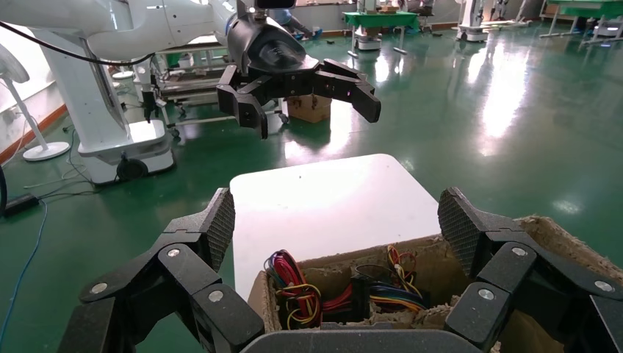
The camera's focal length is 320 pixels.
Of the spot at (361, 201) and the spot at (567, 194), nearest the camera position is the spot at (361, 201).
Of the two, the spot at (582, 328) and the spot at (342, 310), the one nearest the camera is the spot at (582, 328).
The estimated depth of the spot at (563, 219) from the camera is 172.6 cm.
Along the camera's viewing axis, the spot at (278, 265) is 36.0 cm out.
In this image, the depth of the spot at (84, 104) is roughly 189.7 cm.
